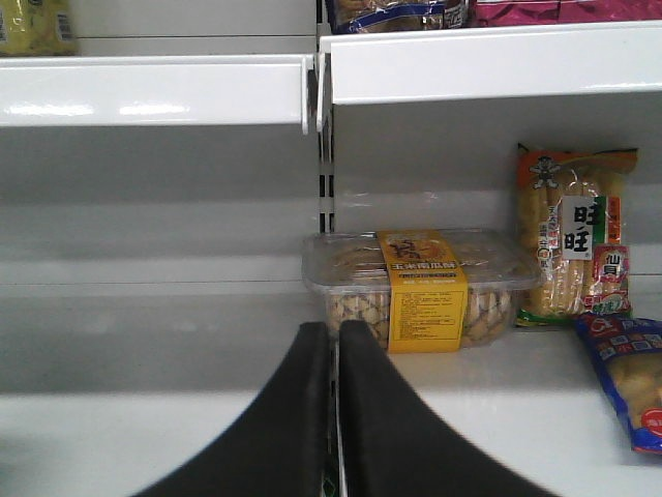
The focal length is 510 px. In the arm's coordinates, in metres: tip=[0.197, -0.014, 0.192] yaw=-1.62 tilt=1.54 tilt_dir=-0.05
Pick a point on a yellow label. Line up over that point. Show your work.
Yellow label: at (419, 290)
Where the gripper would land: below the image
Gap right in the image ≈ 0.084 m
Gap up in the image ≈ 0.327 m
Image right, in the arm's axes = (cos(yaw), sin(yaw)) = (cos(-1.62), sin(-1.62)) = (-0.049, -0.999)
Image up, in the arm's axes = (-sin(yaw), cos(yaw)) = (0.999, -0.049)
Move = gap right × image right + gap up × image up = 0.084 × (-0.049, -0.999) + 0.327 × (0.999, -0.049) = (0.323, -0.100) m
Goal = tip + move = (0.197, -0.014) + (0.323, -0.100) = (0.520, -0.114) m
Distance to move = √(0.323² + (-0.100)²) = 0.338 m
Lined up before moving (within 0.02 m)? 0.338 ≥ 0.02, so no
